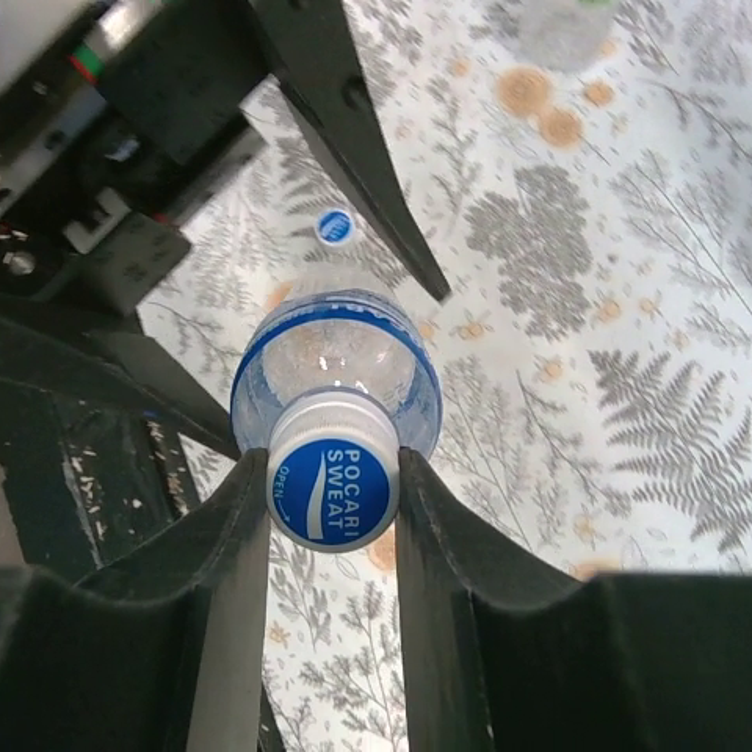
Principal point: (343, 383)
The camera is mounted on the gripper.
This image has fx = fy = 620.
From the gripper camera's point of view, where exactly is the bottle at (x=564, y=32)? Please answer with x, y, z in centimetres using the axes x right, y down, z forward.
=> (16.8, -26.6, 46.3)
